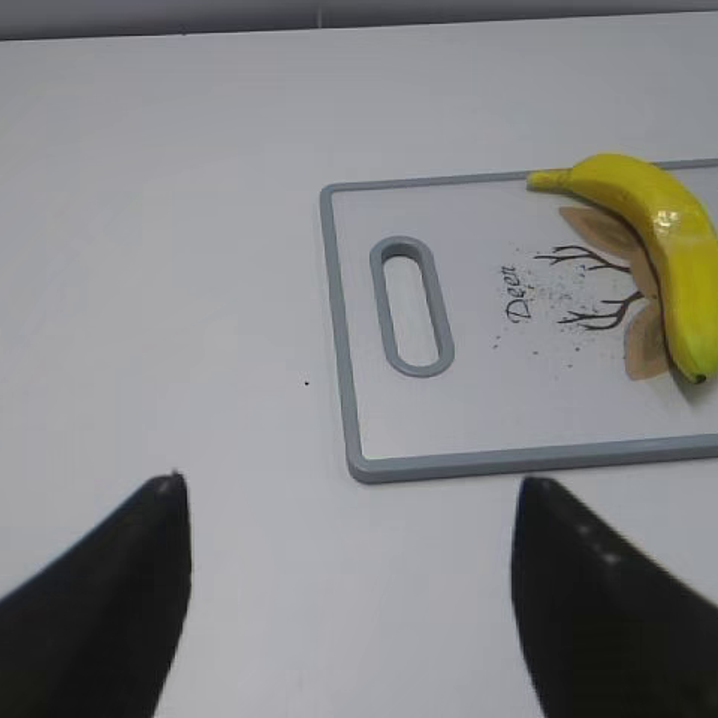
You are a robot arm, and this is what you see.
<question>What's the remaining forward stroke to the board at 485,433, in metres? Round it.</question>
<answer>Approximately 0.24 m.</answer>
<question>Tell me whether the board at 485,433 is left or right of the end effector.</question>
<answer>Right for the board at 485,433.</answer>
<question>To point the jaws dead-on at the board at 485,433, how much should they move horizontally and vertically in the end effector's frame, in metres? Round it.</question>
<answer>Move 0.07 m to the right and 0.11 m down.</answer>
